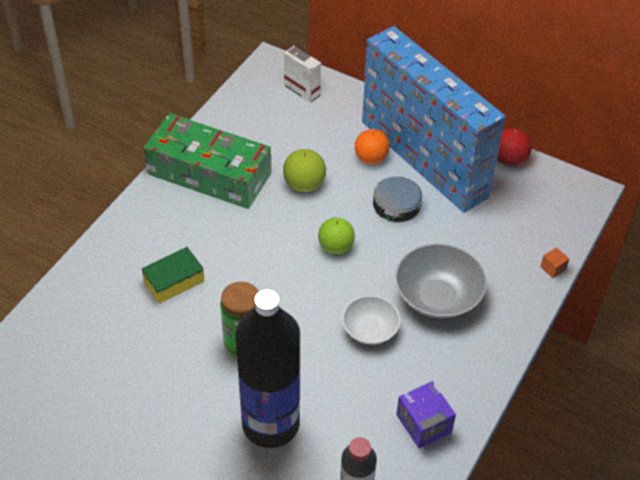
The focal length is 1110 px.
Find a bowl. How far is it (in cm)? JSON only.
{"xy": [371, 319], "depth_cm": 178.7}
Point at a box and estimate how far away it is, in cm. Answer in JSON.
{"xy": [425, 414], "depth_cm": 161.9}
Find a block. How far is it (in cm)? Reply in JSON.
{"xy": [554, 262], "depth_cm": 183.4}
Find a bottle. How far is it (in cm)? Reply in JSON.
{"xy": [358, 461], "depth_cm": 152.6}
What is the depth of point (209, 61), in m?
3.311
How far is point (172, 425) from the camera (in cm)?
166.2
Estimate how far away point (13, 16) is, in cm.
322.6
